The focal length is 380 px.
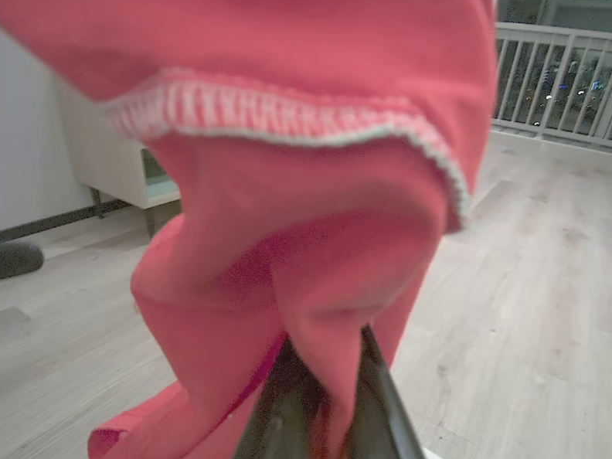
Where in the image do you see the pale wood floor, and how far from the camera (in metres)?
(567, 314), 1.148 metres

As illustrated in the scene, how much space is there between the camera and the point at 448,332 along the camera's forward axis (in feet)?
3.373

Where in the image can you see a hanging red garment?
(266,220)

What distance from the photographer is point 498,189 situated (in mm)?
2324

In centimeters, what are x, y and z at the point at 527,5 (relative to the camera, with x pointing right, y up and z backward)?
(204.0, 206.4, -347.4)

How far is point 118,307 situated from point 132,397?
329mm

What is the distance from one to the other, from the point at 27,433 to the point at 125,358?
8.68 inches

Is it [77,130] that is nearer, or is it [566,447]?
[566,447]

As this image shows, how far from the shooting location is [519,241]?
5.386ft

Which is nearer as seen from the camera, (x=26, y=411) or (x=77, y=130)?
(x=26, y=411)

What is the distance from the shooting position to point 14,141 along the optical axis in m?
1.273

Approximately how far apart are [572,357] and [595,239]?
1048mm

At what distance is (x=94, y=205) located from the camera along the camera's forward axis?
1.559 m

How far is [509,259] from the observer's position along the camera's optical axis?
4.832 feet

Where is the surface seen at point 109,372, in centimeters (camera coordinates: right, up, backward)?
(-42.4, -30.9, -84.0)

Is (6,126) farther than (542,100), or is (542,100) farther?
(542,100)

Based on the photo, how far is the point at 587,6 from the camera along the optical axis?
10.741ft

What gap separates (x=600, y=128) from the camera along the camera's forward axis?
341.7 centimetres

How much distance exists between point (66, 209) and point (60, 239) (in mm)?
152
